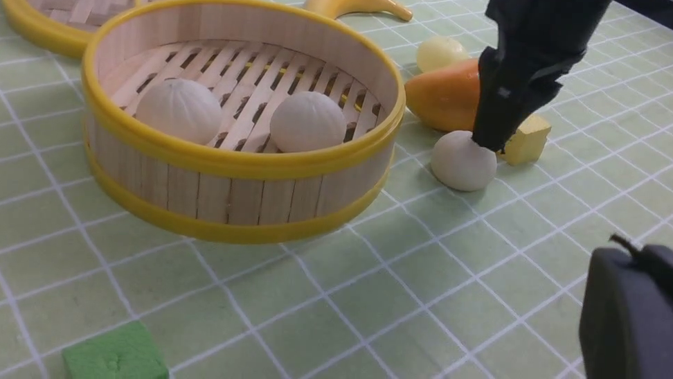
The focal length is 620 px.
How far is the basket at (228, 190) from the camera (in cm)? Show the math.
Physical span ≈ 20.1 cm
Edge pixels: (85, 119), (401, 119)
Span in the image = 401 - 85 = 316 px
Distance from the camera = focal length × physical span / span in the image = 620 × 20.1 / 316 = 39.4 cm
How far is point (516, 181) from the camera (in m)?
0.510
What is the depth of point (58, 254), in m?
0.354
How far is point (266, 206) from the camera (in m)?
0.380
